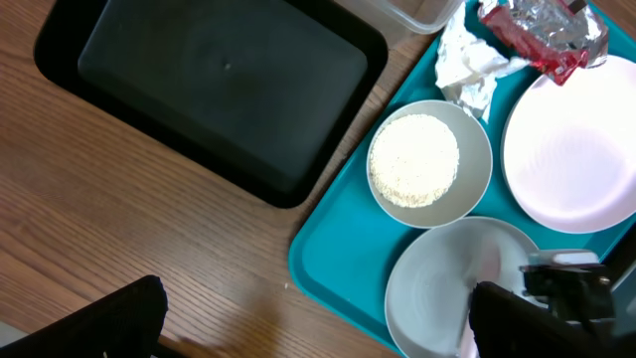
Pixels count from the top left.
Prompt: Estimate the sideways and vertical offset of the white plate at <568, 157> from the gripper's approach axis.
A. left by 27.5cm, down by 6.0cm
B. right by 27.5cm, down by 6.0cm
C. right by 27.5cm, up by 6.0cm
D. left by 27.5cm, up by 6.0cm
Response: B. right by 27.5cm, down by 6.0cm

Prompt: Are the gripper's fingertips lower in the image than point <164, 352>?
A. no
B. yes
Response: A. no

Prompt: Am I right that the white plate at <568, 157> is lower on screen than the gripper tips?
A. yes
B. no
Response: B. no

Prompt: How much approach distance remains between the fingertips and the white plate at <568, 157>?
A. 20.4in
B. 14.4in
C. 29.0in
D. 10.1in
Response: D. 10.1in

